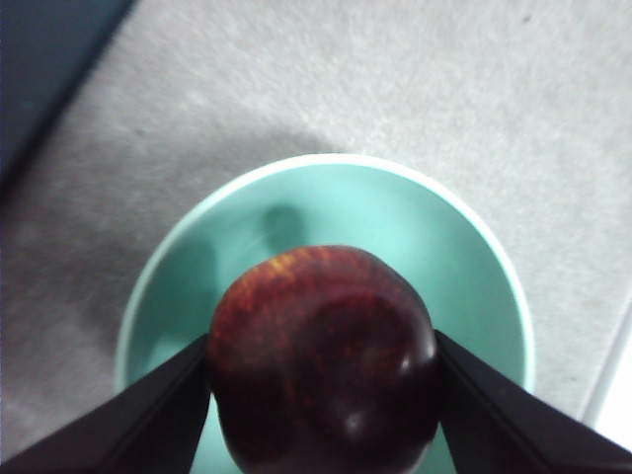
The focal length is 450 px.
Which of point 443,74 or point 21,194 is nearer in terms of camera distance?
point 21,194

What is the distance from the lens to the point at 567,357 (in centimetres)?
20.4

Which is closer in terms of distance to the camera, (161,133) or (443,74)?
(161,133)

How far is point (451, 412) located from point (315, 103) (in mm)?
136

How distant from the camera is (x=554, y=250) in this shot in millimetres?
206

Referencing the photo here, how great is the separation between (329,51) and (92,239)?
0.408 ft

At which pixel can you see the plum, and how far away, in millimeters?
(325, 361), 95 millimeters

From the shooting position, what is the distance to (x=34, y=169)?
17.2cm

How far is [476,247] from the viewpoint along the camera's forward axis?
0.484ft

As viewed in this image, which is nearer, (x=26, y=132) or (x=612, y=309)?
(x=26, y=132)

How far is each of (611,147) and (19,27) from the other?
0.26m

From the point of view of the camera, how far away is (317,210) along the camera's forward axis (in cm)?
16.5

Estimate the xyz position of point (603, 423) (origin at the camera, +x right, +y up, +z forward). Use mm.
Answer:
(129, -86, 207)

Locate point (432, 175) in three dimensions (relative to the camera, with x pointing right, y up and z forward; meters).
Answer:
(0.048, 0.028, 0.199)

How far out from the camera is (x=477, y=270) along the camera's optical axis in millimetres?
152

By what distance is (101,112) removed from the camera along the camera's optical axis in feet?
0.58

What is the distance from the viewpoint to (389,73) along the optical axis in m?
0.20

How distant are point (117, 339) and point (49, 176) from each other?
0.07 m
